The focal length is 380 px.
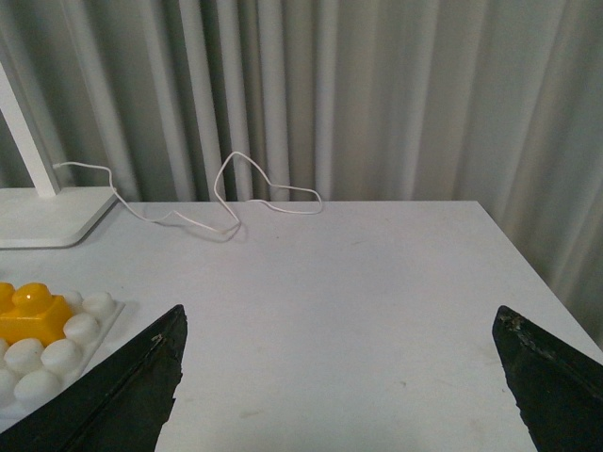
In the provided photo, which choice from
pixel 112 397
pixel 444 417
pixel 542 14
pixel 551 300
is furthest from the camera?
pixel 542 14

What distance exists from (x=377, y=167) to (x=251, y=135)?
8.34 inches

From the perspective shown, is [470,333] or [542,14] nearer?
[470,333]

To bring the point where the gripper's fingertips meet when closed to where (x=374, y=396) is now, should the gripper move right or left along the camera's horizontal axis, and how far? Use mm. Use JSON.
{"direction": "right", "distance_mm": 50}

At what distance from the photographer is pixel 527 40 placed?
0.503 metres

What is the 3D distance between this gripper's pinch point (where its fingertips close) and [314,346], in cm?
25.8

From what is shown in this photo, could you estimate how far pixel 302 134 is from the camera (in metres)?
0.591

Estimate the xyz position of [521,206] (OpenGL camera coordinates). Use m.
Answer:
(0.375, 0.041, -0.636)

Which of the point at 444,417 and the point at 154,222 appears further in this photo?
the point at 154,222

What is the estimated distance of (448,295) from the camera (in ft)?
1.325

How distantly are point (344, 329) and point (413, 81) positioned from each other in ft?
1.233

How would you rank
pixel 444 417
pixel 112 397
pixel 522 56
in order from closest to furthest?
pixel 112 397 < pixel 444 417 < pixel 522 56

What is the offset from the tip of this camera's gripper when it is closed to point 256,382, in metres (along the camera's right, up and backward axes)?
(-0.045, -0.104, -0.210)

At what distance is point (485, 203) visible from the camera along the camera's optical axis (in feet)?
2.051

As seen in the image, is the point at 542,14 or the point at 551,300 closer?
the point at 551,300

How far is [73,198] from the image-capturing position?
58.8cm

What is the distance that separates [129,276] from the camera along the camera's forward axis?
438mm

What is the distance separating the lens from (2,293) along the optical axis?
31.4 cm

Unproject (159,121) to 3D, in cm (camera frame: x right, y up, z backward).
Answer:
(-22.4, 17.2, -58.9)

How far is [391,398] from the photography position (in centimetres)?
29.6

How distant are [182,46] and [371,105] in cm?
28.8

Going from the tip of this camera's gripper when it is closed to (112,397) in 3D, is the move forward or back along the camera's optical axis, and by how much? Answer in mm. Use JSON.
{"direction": "back", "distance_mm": 33}

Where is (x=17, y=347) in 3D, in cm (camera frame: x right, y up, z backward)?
(-23.6, -9.6, -30.8)

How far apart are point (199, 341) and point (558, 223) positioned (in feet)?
2.008

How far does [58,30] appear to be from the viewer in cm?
52.7

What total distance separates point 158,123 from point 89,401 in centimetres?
59.4

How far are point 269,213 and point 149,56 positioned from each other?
28.0 cm
